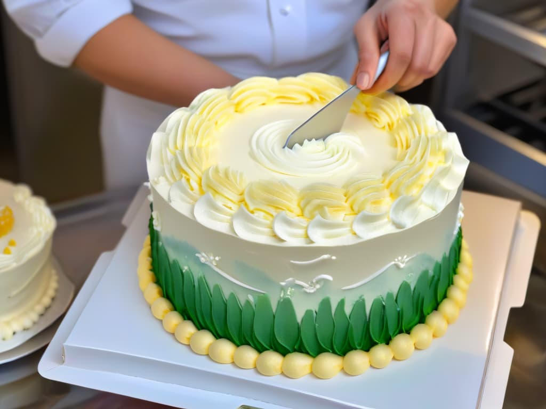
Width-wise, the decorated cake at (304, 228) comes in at 26.1 cm.
